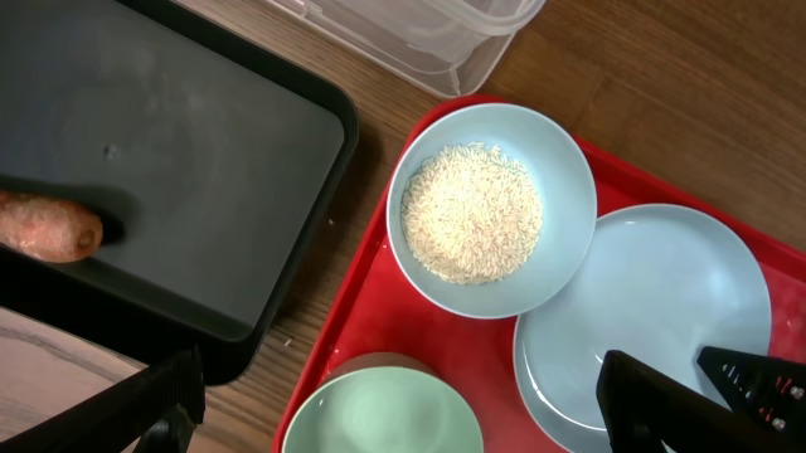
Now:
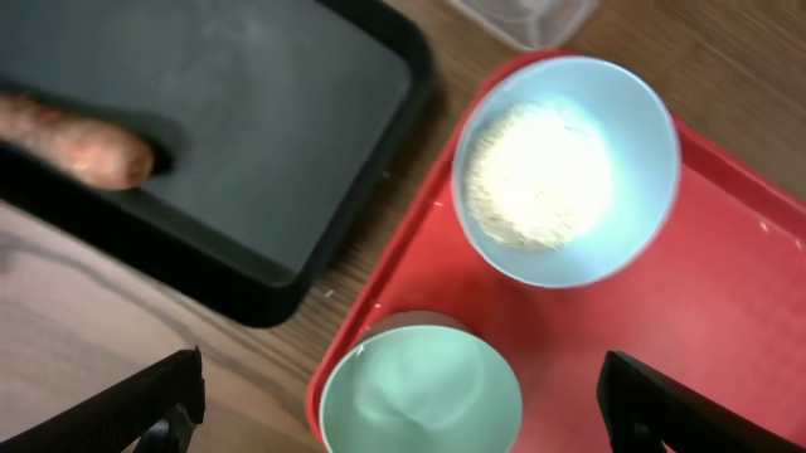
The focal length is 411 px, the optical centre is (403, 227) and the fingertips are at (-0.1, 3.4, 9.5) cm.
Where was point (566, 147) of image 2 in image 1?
[497, 184]
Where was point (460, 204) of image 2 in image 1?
[402, 246]
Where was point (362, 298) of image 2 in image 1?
[318, 345]
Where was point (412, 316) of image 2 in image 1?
[369, 358]
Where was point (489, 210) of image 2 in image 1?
[431, 250]
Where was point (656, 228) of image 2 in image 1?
[587, 251]
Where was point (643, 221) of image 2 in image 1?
[575, 246]
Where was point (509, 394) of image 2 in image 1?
[472, 432]
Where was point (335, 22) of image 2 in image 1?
[271, 88]
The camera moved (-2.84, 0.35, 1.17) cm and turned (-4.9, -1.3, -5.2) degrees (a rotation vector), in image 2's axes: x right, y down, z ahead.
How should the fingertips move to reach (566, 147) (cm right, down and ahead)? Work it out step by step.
In image 1: (497, 184)
Lens distortion: small
Corrected for the turn = (497, 184) rotated by (4.9, 1.3, 5.2) degrees = (513, 157)
Disparity in x = 513 - 566 = -53 px
Pixels from centre = 513 - 403 = 110 px
Depth = (focal length * move right - pixels from centre * move ahead) / disparity = (411 * (-2.84) - 110 * 1.17) / (-53) = (-1167.24 - 128.7) / (-53) = -1295.94 / (-53) = 24.5 cm
Right of the camera = (x - centre x) * depth / focal length = (566 - 403) * 24.5 / 411 = 9.7 cm
Down from the camera = (y - centre y) * depth / focal length = (147 - 227) * 24.5 / 411 = -4.8 cm
From the fingertips = (right, down, depth) - fingertips = (9.7, -4.8, 24.5) - (-0.1, 3.4, 9.5) = (9.8, -8.2, 15.0) cm
Between the fingers? no
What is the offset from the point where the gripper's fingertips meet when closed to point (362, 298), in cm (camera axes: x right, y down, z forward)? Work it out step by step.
In image 1: (318, 345)
Lens distortion: small
Corrected for the turn = (318, 345) rotated by (4.9, 1.3, 5.2) degrees = (321, 300)
Disparity in x = 321 - 362 = -41 px
Pixels from centre = 321 - 403 = -82 px
Depth = (focal length * move right - pixels from centre * move ahead) / disparity = (411 * (-2.84) - (-82) * 1.17) / (-41) = (-1167.24 - (-95.94)) / (-41) = -1071.3 / (-41) = 26.1 cm
Right of the camera = (x - centre x) * depth / focal length = (362 - 403) * 26.1 / 411 = -2.6 cm
Down from the camera = (y - centre y) * depth / focal length = (298 - 227) * 26.1 / 411 = 4.5 cm
From the fingertips = (right, down, depth) - fingertips = (-2.6, 4.5, 26.1) - (-0.1, 3.4, 9.5) = (-2.5, 1.1, 16.6) cm
Between the fingers? no
